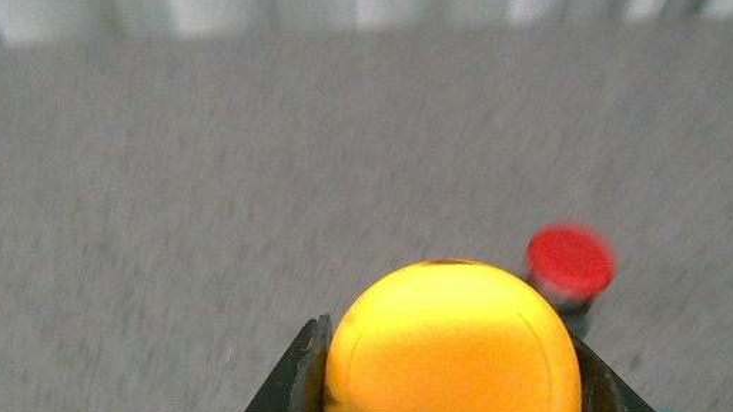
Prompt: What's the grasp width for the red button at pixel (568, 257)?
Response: 0.036 m.

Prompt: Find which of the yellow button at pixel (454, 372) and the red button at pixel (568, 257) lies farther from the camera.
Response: The red button.

